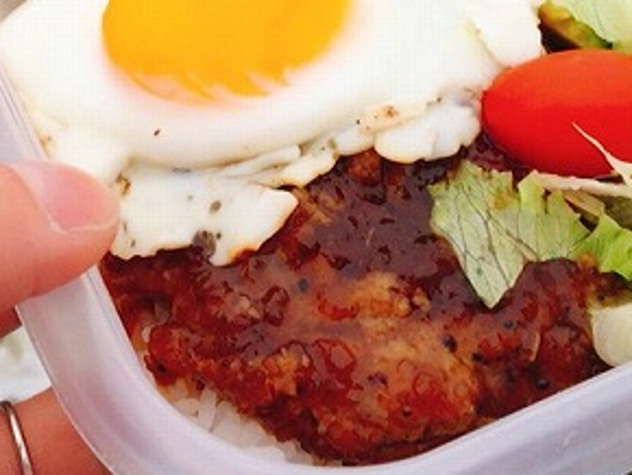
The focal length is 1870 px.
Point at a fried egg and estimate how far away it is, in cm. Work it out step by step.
Position in the image: (258, 66)
Edges: (27, 110), (532, 14)
Apparent size = √((532 − 27)² + (110 − 14)²) = 514 px
Physical size ≈ 8.0 cm
Distance = focal length × physical size ÷ apparent size = 1870 × 8.0 ÷ 514 = 29.1 cm
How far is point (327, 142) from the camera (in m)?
0.29
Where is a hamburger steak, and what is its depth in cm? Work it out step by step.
Position in the image: (360, 321)
Edges: (120, 312), (587, 330)
Apparent size = √((587 − 120)² + (330 − 312)²) = 467 px
Physical size ≈ 6.7 cm
Distance = focal length × physical size ÷ apparent size = 1870 × 6.7 ÷ 467 = 26.8 cm
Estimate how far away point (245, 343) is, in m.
0.27
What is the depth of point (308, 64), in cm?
28.8
